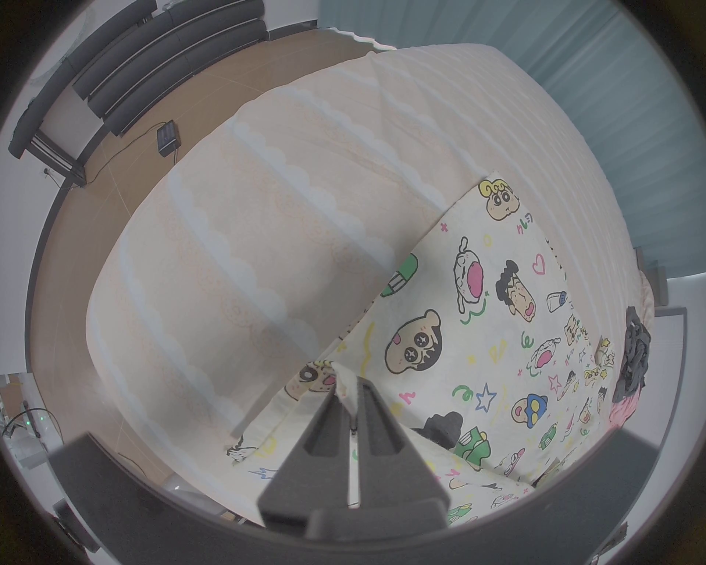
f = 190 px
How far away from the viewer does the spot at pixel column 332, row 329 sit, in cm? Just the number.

12.2

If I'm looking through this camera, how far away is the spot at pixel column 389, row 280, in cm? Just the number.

13.1

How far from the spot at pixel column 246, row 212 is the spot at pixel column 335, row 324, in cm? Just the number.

10.2

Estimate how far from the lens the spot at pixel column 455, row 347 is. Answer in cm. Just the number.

12.8

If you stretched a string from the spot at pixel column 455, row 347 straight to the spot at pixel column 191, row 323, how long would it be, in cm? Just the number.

19.0

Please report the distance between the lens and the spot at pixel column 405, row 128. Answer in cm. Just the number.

15.4

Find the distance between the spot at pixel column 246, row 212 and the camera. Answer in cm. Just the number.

12.4

